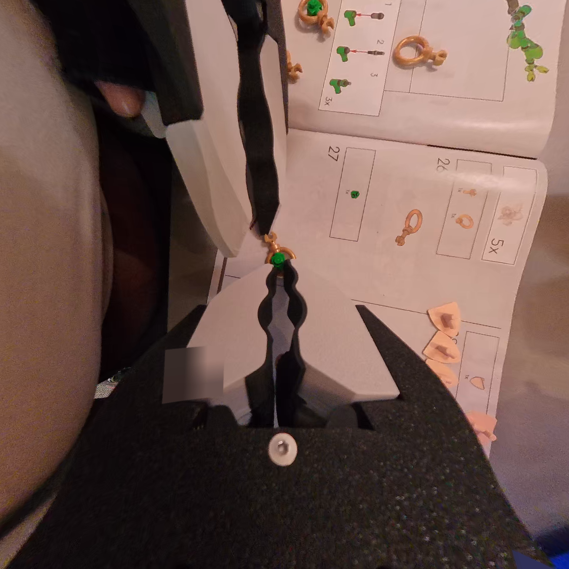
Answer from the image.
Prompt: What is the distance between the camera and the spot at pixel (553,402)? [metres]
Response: Around 0.131 m.

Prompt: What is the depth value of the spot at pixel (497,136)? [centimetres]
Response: I'd say 14.0 cm.

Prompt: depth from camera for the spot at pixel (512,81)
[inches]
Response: Around 5.5 in.

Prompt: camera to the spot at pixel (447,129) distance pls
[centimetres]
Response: Around 14.4 cm.

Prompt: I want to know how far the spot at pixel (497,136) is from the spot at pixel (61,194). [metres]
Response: Roughly 0.230 m in a straight line.

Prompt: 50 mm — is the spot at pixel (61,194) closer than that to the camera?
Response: no

